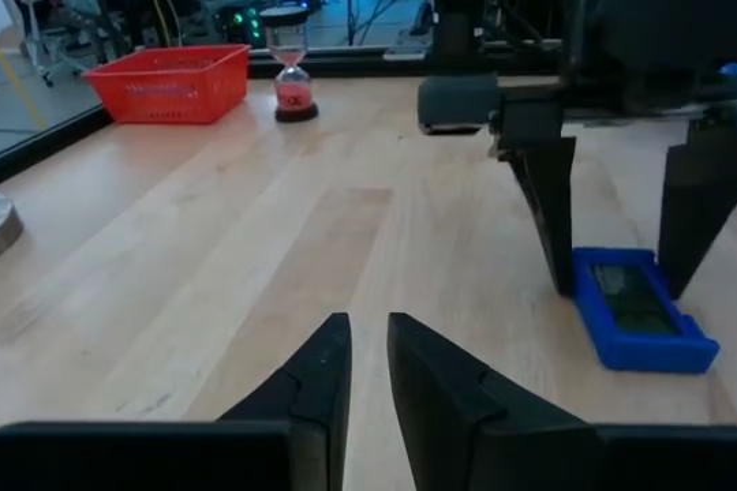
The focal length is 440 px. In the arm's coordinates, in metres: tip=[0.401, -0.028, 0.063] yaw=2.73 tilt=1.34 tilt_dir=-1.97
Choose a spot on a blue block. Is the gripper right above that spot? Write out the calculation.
Blue block: pixel (680, 353)
Where the gripper would land: (368, 480)
Error right in the image ≈ 0.121 m
Error up in the image ≈ 0.035 m
Image right, in the arm's axes = (cos(yaw), sin(yaw)) = (cos(2.73), sin(2.73)) = (-0.916, 0.400)
Image up, in the arm's axes = (-sin(yaw), cos(yaw)) = (-0.400, -0.916)
Move = error right · image right + error up · image up = 0.121 · (-0.916, 0.400) + 0.035 · (-0.400, -0.916) = (-0.125, 0.016) m
Target = tip + move = (0.401, -0.028) + (-0.125, 0.016) = (0.276, -0.012) m
Length of the move = √((-0.125)² + 0.016²) = 0.126 m
Lined up (within 0.02 m)? 0.126 ≥ 0.02, so no
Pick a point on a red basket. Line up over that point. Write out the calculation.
Red basket: pixel (171, 83)
Where the gripper would land: (368, 480)
Error right in the image ≈ -0.165 m
Error up in the image ≈ 0.380 m
Image right, in the arm's axes = (cos(yaw), sin(yaw)) = (cos(2.73), sin(2.73)) = (-0.916, 0.400)
Image up, in the arm's axes = (-sin(yaw), cos(yaw)) = (-0.400, -0.916)
Move = error right · image right + error up · image up = -0.165 · (-0.916, 0.400) + 0.380 · (-0.400, -0.916) = (-0.001, -0.414) m
Target = tip + move = (0.401, -0.028) + (-0.001, -0.414) = (0.400, -0.442) m
Length of the move = √((-0.001)² + (-0.414)²) = 0.414 m
Lined up to begin with (within 0.02 m)? 0.414 ≥ 0.02, so no
